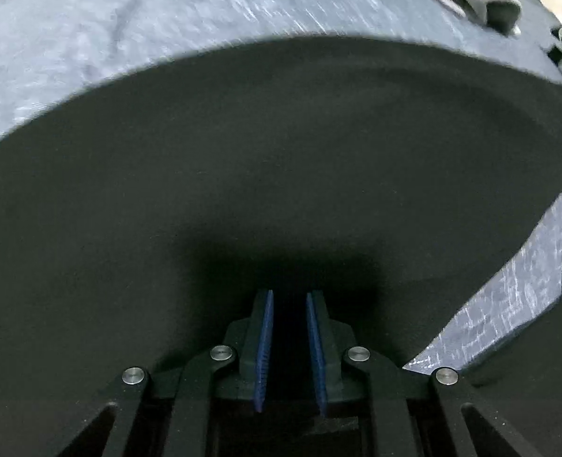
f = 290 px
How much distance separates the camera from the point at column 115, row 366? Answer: 10.0 cm
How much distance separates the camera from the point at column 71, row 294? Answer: 10.5 cm
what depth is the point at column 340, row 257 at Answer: 12.7 cm
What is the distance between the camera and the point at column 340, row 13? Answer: 19.6 cm
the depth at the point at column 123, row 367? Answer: 10.0 cm
